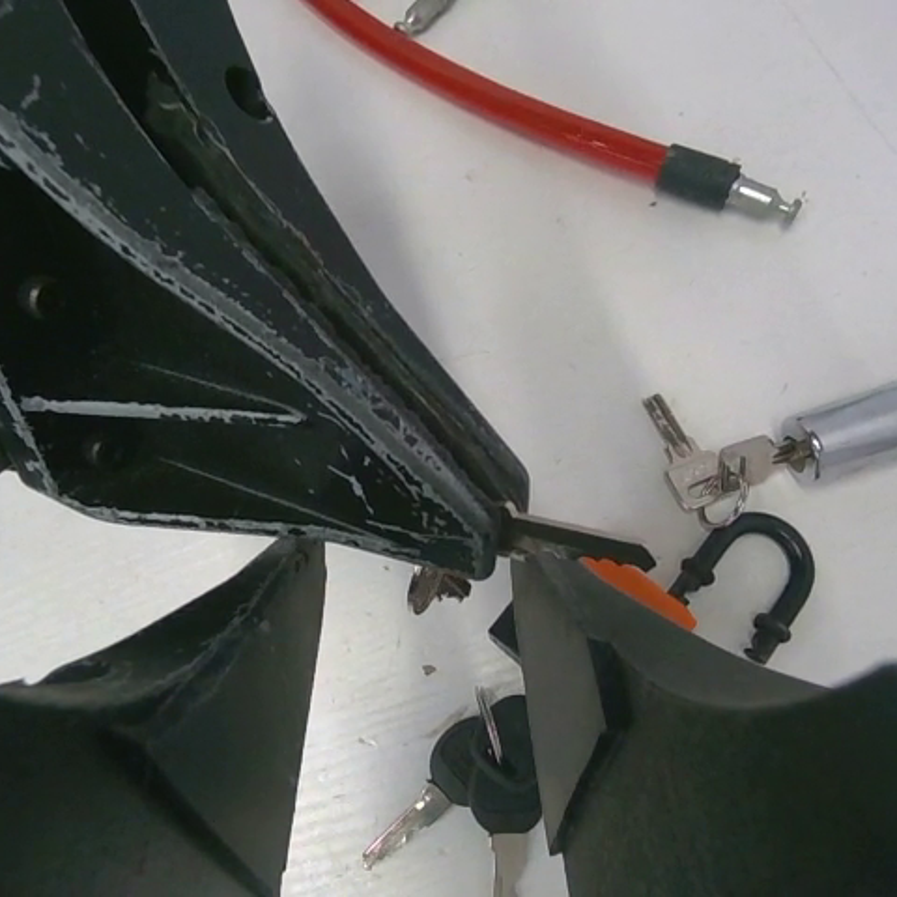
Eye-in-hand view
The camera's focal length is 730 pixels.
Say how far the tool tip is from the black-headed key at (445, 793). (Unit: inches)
4.0 in.

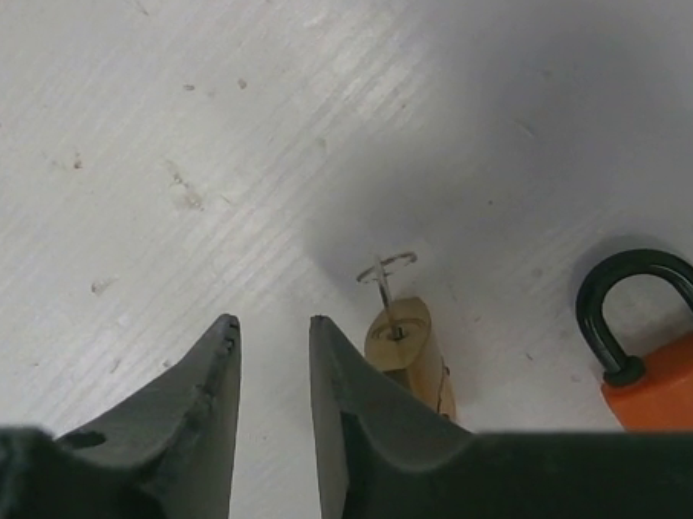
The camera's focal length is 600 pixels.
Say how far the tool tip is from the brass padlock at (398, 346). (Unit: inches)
1.2 in.

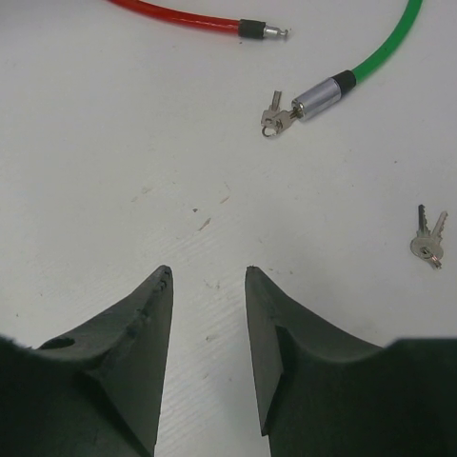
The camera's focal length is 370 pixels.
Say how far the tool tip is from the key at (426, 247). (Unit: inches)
8.8 in.

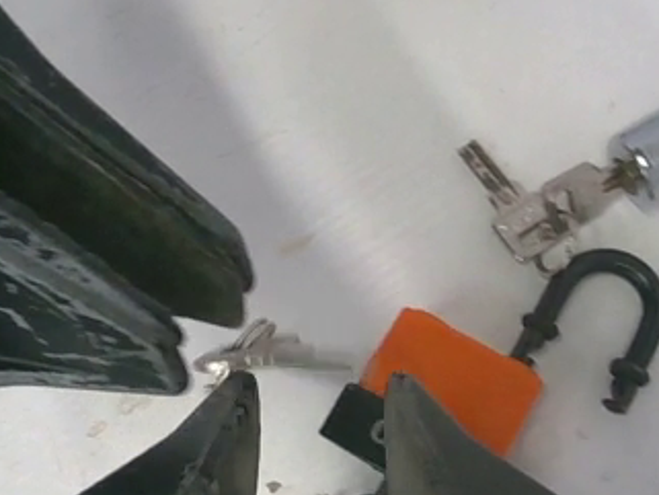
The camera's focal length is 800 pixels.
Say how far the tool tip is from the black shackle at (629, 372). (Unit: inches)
3.7 in.

